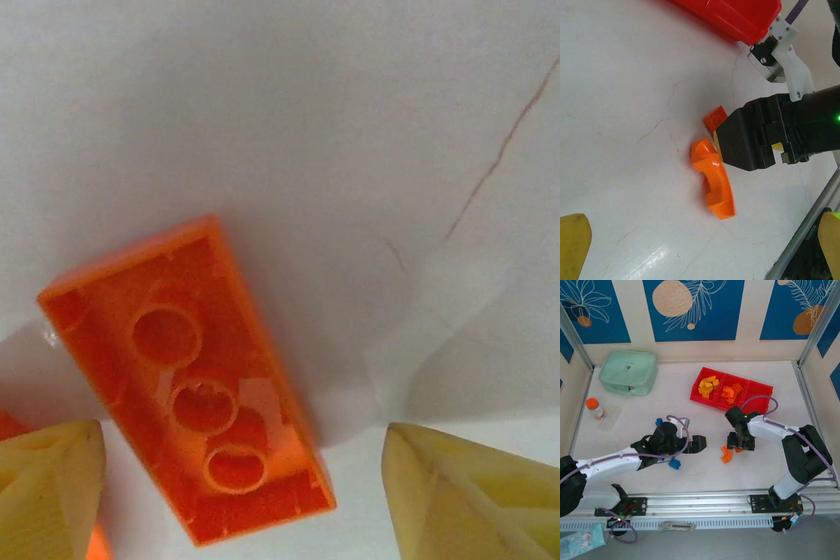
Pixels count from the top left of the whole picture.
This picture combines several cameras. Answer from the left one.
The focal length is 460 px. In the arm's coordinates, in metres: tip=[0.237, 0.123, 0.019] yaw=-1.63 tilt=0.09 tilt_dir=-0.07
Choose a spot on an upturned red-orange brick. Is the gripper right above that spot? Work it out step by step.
Upturned red-orange brick: pixel (189, 379)
Going straight down, the gripper lands at: (246, 443)
Error right in the picture ≈ -0.010 m
Error up in the picture ≈ 0.019 m
Picture right, in the arm's axes = (cos(yaw), sin(yaw)) = (cos(-1.63), sin(-1.63)) = (-0.059, -0.998)
Picture up, in the arm's axes = (-sin(yaw), cos(yaw)) = (0.998, -0.059)
Move = error right · picture right + error up · picture up = -0.010 · (-0.059, -0.998) + 0.019 · (0.998, -0.059) = (0.020, 0.009) m
New position = tip + move = (0.237, 0.123) + (0.020, 0.009) = (0.257, 0.132) m
Distance to move = √(0.020² + 0.009²) = 0.022 m
Lined up (within 0.02 m)? 0.022 ≥ 0.02, so no
